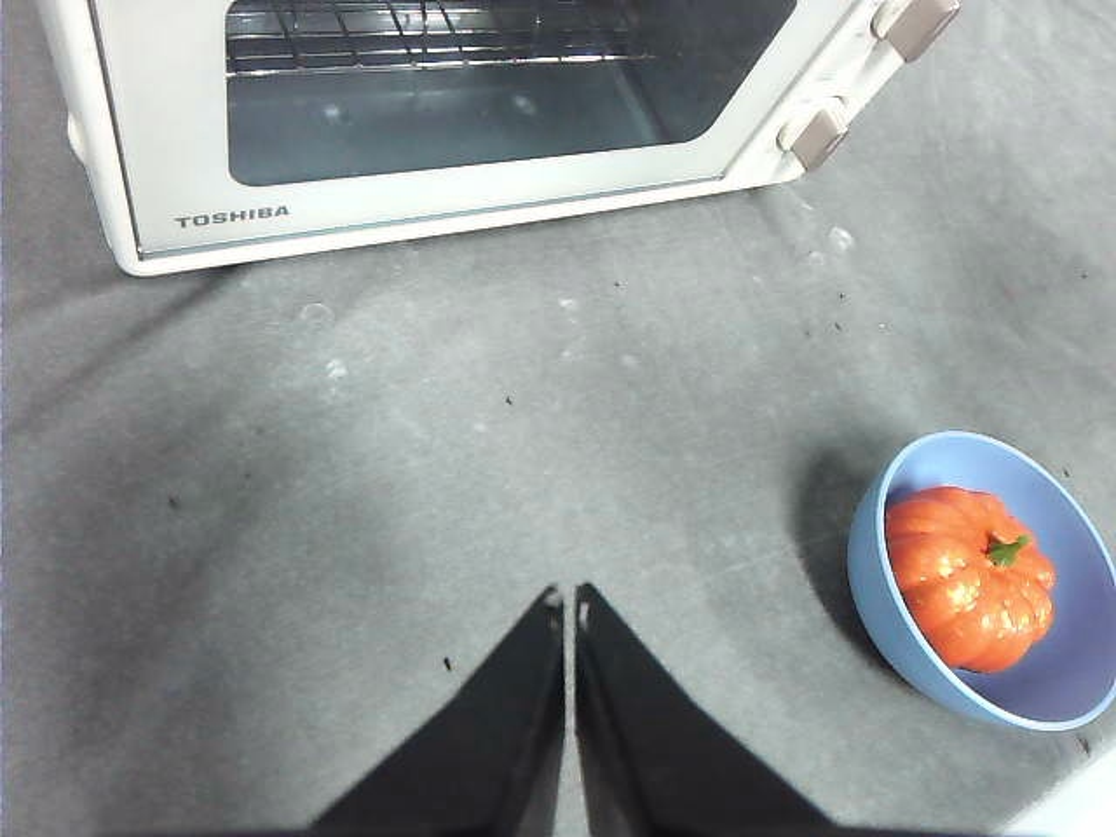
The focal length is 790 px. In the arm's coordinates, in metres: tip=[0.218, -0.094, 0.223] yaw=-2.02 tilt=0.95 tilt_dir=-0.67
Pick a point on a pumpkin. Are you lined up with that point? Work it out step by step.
Pumpkin: at (968, 578)
Going straight down, the gripper lands at: (416, 789)
Error right in the image ≈ 0.223 m
Error up in the image ≈ 0.084 m
Image right, in the arm's axes = (cos(yaw), sin(yaw)) = (cos(-2.02), sin(-2.02)) = (-0.434, -0.901)
Image up, in the arm's axes = (-sin(yaw), cos(yaw)) = (0.901, -0.434)
Move = error right · image right + error up · image up = 0.223 · (-0.434, -0.901) + 0.084 · (0.901, -0.434) = (-0.021, -0.237) m
Goal = tip + move = (0.218, -0.094) + (-0.021, -0.237) = (0.197, -0.331) m
Length of the move = √((-0.021)² + (-0.237)²) = 0.238 m
Lined up (within 0.02 m)? 0.238 ≥ 0.02, so no
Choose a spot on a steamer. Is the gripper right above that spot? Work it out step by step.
Steamer: at (438, 183)
Going straight down, the gripper lands at: (416, 789)
Error right in the image ≈ -0.023 m (as if seen from straight overhead; perspective puts the point's pixel right of the landing spot)
Error up in the image ≈ 0.229 m
Image right, in the arm's axes = (cos(yaw), sin(yaw)) = (cos(-2.02), sin(-2.02)) = (-0.434, -0.901)
Image up, in the arm's axes = (-sin(yaw), cos(yaw)) = (0.901, -0.434)
Move = error right · image right + error up · image up = -0.023 · (-0.434, -0.901) + 0.229 · (0.901, -0.434) = (0.216, -0.079) m
Goal = tip + move = (0.218, -0.094) + (0.216, -0.079) = (0.434, -0.173) m
Length of the move = √(0.216² + (-0.079)²) = 0.230 m
Lined up (within 0.02 m)? 0.230 ≥ 0.02, so no
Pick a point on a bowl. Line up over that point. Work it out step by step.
Bowl: at (1064, 700)
Going straight down, the gripper lands at: (416, 789)
Error right in the image ≈ 0.271 m
Error up in the image ≈ 0.039 m
Image right, in the arm's axes = (cos(yaw), sin(yaw)) = (cos(-2.02), sin(-2.02)) = (-0.434, -0.901)
Image up, in the arm's axes = (-sin(yaw), cos(yaw)) = (0.901, -0.434)
Move = error right · image right + error up · image up = 0.271 · (-0.434, -0.901) + 0.039 · (0.901, -0.434) = (-0.082, -0.261) m
Goal = tip + move = (0.218, -0.094) + (-0.082, -0.261) = (0.136, -0.355) m
Length of the move = √((-0.082)² + (-0.261)²) = 0.274 m
Lined up to begin with (within 0.02 m)? 0.274 ≥ 0.02, so no
